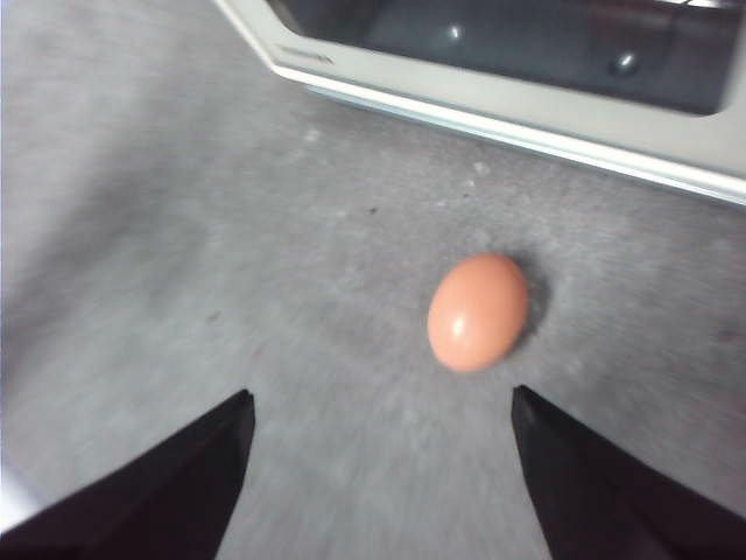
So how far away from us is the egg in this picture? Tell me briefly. Maybe 24.0 centimetres.
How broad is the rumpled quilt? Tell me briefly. I'd need a view that shows the rumpled quilt, and this one doesn't.
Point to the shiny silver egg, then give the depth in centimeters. There isn't a shiny silver egg in this view.
